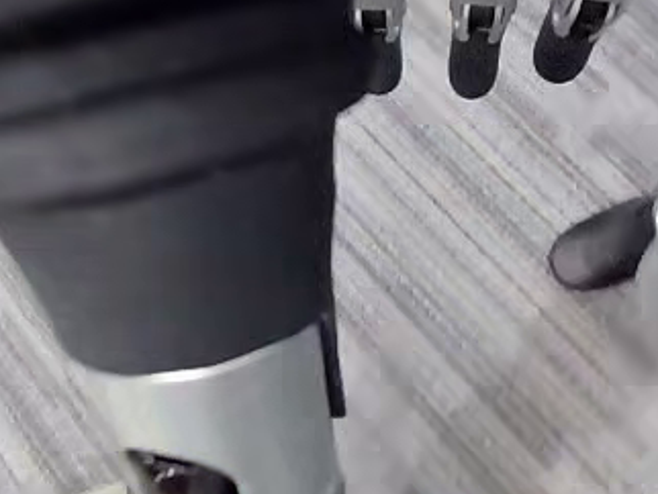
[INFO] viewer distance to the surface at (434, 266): 618 mm
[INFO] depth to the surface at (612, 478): 530 mm
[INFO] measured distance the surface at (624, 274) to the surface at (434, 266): 182 mm
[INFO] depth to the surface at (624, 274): 522 mm
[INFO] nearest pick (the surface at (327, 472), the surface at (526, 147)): the surface at (327, 472)
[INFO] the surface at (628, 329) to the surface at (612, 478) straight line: 135 mm
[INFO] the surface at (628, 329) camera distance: 543 mm
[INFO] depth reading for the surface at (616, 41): 592 mm
